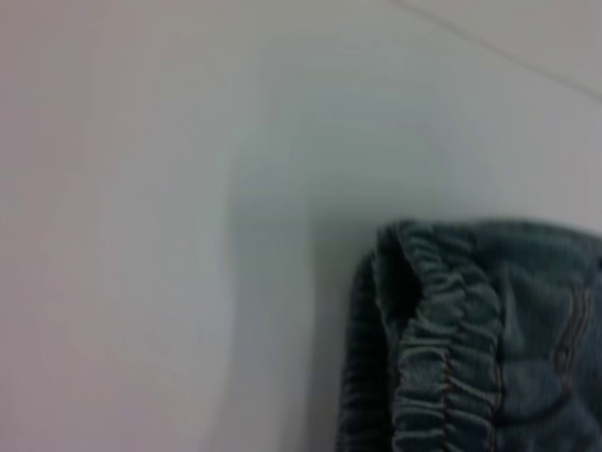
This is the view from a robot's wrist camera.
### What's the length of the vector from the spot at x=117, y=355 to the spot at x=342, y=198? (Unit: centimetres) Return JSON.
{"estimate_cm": 11.6}

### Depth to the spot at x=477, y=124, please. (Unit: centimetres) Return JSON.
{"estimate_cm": 31.7}

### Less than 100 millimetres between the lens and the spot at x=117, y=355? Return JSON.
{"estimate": false}

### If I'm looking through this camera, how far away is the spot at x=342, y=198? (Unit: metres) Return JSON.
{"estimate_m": 0.251}

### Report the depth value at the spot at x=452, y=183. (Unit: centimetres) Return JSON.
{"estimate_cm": 28.9}

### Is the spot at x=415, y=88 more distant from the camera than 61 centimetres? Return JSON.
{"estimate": false}

